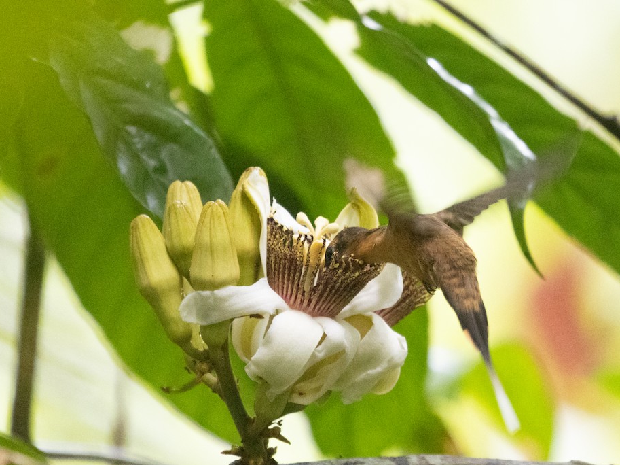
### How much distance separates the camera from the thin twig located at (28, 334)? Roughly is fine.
It's about 52 cm away.

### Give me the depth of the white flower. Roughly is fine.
Around 42 cm.

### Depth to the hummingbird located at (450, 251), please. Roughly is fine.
Depth: 47 cm.

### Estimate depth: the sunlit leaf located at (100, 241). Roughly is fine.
Around 51 cm.

